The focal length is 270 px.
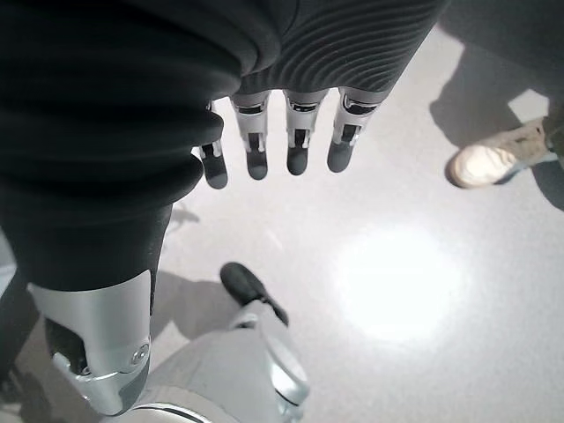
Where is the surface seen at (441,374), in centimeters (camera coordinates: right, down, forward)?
(32.5, 31.8, 54.1)

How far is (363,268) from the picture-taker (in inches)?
23.13

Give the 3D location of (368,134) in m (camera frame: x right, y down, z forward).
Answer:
(0.214, -0.191, 0.639)

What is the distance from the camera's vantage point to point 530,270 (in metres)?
0.560

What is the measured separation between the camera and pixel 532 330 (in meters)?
0.541

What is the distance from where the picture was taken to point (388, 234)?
595 mm

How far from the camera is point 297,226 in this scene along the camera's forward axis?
61.4cm

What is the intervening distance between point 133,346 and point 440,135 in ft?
2.384

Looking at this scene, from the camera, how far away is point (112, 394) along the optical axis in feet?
0.226

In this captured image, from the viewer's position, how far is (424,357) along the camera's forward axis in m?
0.548

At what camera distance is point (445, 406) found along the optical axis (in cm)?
53.1

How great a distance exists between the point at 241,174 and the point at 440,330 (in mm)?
543

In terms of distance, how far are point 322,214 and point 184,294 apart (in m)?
0.360

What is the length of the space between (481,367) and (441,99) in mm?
586

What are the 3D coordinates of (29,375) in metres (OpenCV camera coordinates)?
(-0.550, 0.354, 0.591)

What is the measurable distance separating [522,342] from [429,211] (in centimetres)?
31.1

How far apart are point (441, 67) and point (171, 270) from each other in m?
0.803

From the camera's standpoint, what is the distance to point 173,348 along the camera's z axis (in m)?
0.594
